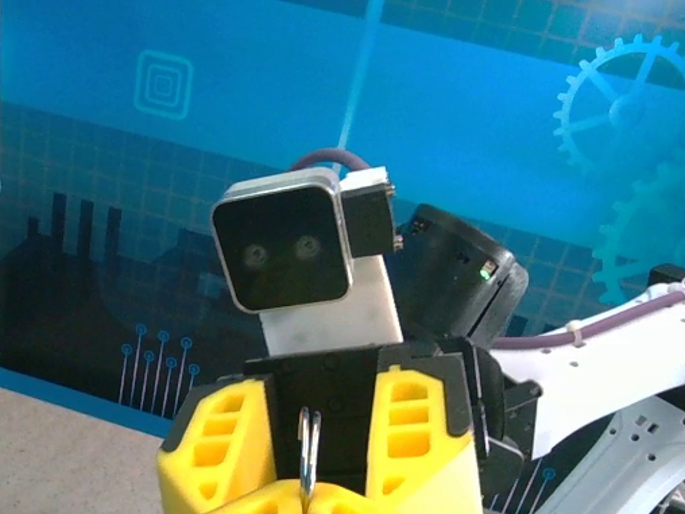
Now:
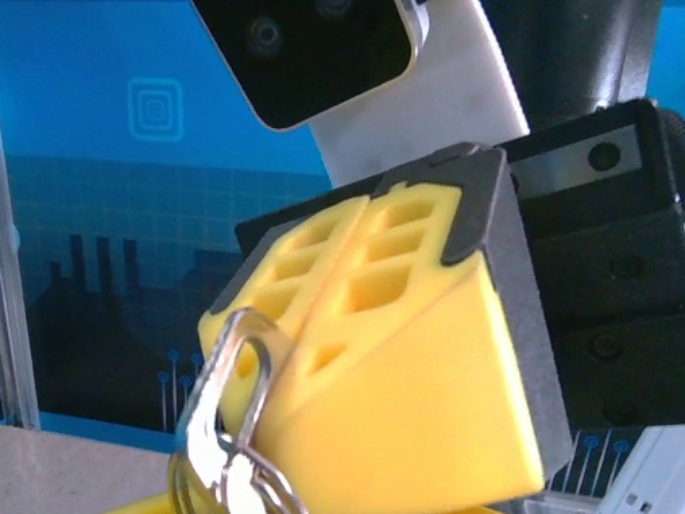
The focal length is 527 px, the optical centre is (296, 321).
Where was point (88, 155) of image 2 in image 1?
[87, 117]
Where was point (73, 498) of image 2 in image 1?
[21, 456]
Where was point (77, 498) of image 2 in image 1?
[25, 457]
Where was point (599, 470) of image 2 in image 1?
[525, 494]
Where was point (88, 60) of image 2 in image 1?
[103, 22]
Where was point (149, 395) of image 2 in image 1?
[109, 365]
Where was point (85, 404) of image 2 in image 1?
[42, 364]
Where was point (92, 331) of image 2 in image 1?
[61, 292]
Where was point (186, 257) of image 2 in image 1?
[170, 234]
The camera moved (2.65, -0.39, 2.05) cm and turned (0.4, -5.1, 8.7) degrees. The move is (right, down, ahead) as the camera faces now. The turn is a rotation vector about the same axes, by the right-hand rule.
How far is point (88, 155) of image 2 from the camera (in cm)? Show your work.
Match in image 1: (87, 117)
Lens distortion: small
Without the rotation = (87, 117) rotated by (-0.4, 5.1, -8.7) degrees = (113, 157)
Shift in x = 113 - 88 = 25 px
Pixels from centre = 113 - 296 = -183 px
Depth = (focal length × move right - pixels from centre × move ahead) / shift = (527 × 2.65 - (-183) × 2.05) / 25 = (1396.55 - (-375.15)) / 25 = 1771.7 / 25 = 70.9 cm
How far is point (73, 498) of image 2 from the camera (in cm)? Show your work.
Match in image 1: (21, 456)
Lens distortion: small
Without the rotation = (21, 456) rotated by (-0.4, 5.1, -8.7) degrees = (100, 490)
Shift in x = 100 - 73 = 27 px
Pixels from centre = 100 - 296 = -196 px
Depth = (focal length × move right - pixels from centre × move ahead) / shift = (527 × 2.65 - (-196) × 2.05) / 27 = (1396.55 - (-401.8)) / 27 = 1798.35 / 27 = 66.6 cm
